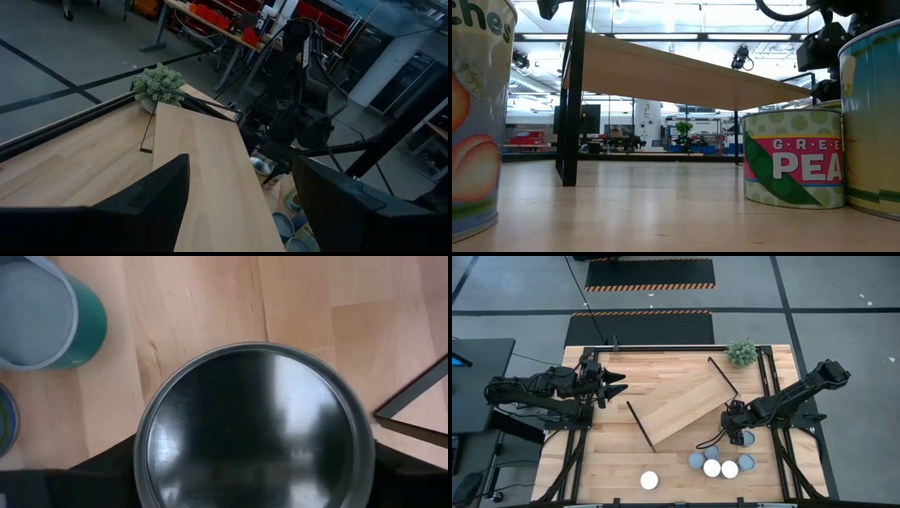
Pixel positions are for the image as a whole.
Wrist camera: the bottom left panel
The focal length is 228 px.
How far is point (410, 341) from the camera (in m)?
0.165
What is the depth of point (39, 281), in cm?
12.8
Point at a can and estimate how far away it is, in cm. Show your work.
Position in the image: (252, 430)
Opposite edges: (139, 425), (369, 425)
Span in pixels = 369 − 139 = 230 px
Physical span ≈ 6.5 cm
Depth = focal length × physical span ÷ span in pixels = 228 × 6.5 ÷ 230 = 6.4 cm
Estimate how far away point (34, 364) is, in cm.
12.6
